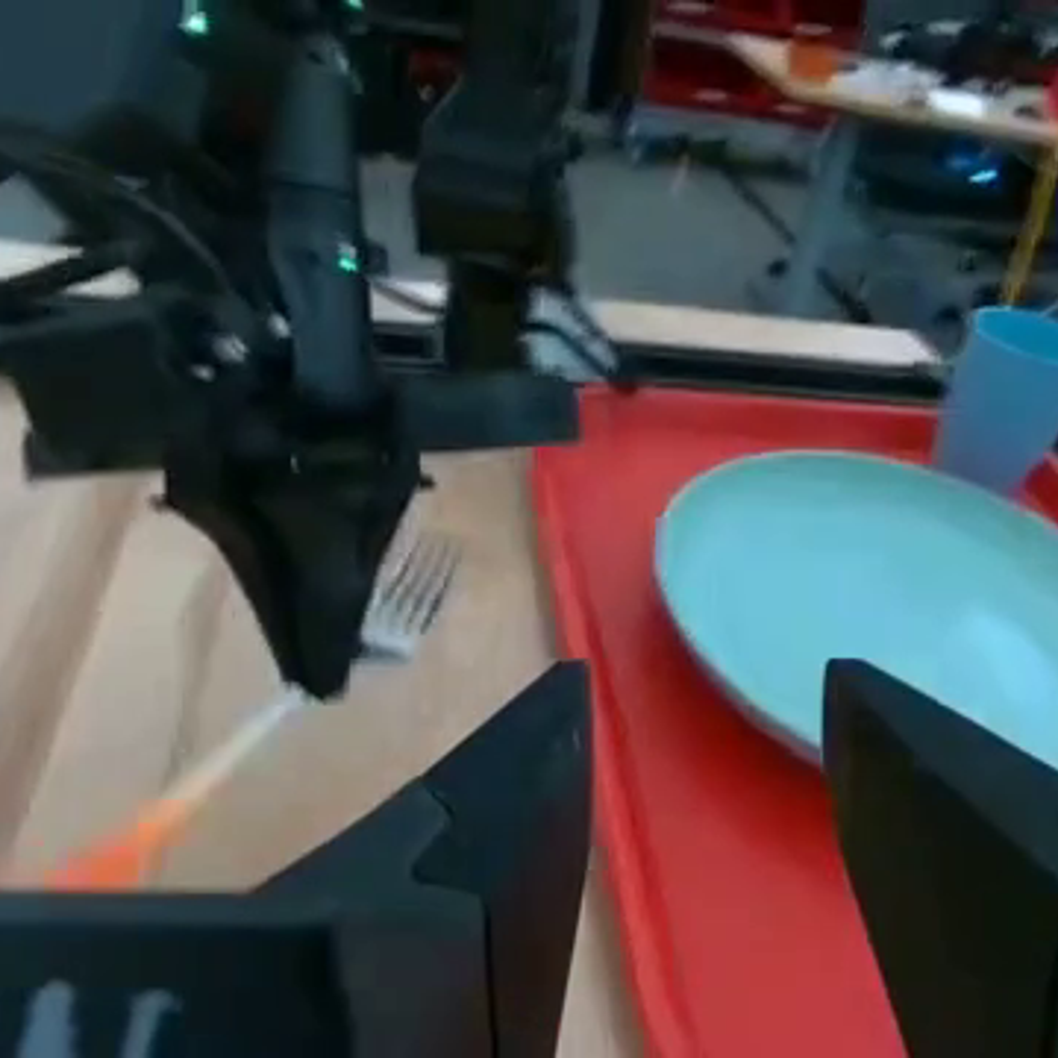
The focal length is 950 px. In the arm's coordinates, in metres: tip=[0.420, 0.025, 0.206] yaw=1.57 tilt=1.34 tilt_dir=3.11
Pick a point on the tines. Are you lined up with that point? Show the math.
Tines: at (418, 592)
Going straight down, the gripper lands: below the picture
Gap right in the picture: about -0.074 m
Gap up in the picture: about 0.263 m
Picture right, in the arm's axes = (cos(yaw), sin(yaw)) = (cos(1.57), sin(1.57)) = (0.001, 1.000)
Picture up, in the arm's axes = (-sin(yaw), cos(yaw)) = (-1.000, 0.001)
Move = gap right * picture right + gap up * picture up = -0.074 * (0.001, 1.000) + 0.263 * (-1.000, 0.001) = (-0.263, -0.074) m
Goal = tip + move = (0.420, 0.025) + (-0.263, -0.074) = (0.157, -0.049) m
Distance to move = sqrt((-0.263)^2 + (-0.074)^2) = 0.273 m
Lined up (within 0.02 m)? 0.273 >= 0.02, so no
